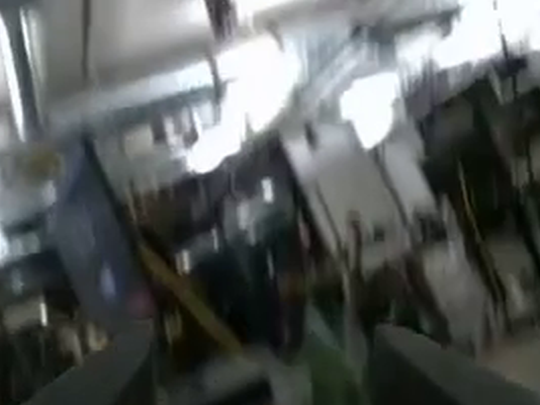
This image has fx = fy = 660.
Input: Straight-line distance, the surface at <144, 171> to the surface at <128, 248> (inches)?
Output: approximately 128.2 in
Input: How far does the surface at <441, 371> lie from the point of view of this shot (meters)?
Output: approximately 0.087 m
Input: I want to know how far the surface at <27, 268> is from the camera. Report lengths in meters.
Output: approximately 3.833 m
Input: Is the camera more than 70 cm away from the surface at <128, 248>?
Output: yes
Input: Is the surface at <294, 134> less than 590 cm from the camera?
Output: yes
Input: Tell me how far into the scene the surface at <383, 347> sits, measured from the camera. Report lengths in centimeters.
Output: approximately 10.2 cm
